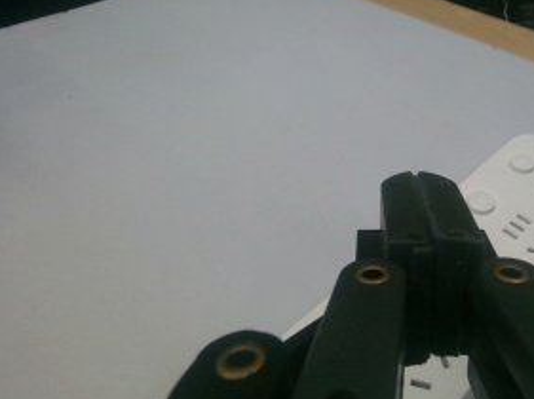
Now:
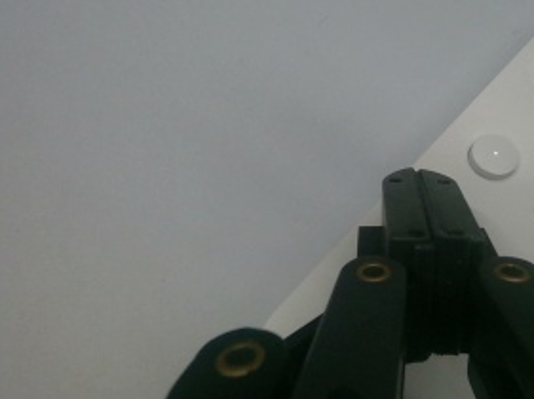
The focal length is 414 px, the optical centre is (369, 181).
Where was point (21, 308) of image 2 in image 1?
[129, 336]
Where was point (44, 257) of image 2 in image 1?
[145, 306]
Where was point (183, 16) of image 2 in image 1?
[246, 156]
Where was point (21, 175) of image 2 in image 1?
[137, 255]
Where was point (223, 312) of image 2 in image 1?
hidden
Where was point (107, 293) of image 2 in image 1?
[180, 331]
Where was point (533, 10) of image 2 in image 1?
[485, 155]
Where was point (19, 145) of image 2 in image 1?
[137, 236]
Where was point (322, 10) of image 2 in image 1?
[337, 154]
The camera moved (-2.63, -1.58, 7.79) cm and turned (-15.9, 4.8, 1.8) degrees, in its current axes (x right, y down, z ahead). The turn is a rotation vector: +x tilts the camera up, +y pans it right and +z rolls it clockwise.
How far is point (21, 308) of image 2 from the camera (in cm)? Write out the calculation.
Same point in image 1: (129, 336)
Lens distortion: small
Without the rotation = (129, 336) rotated by (15.9, -4.8, -1.8) degrees = (101, 227)
Parallax in y = 227 - 308 = -81 px
Pixels from centre = 227 - 181 = 46 px
Depth = (focal length * move down - pixels from centre * move ahead) / parallax = (414 * (-1.58) - 46 * 7.79) / (-81) = (-654.12 - 358.34) / (-81) = -1012.46 / (-81) = 12.5 cm
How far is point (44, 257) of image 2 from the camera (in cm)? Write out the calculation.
Same point in image 1: (145, 306)
Lens distortion: small
Without the rotation = (145, 306) rotated by (15.9, -4.8, -1.8) degrees = (112, 198)
Parallax in x = 112 - 44 = 68 px
Pixels from centre = 112 - 369 = -257 px
Depth = (focal length * move right - pixels from centre * move ahead) / parallax = (414 * (-2.63) - (-257) * 7.79) / 68 = (-1088.82 - (-2002.03)) / 68 = 913.21 / 68 = 13.4 cm
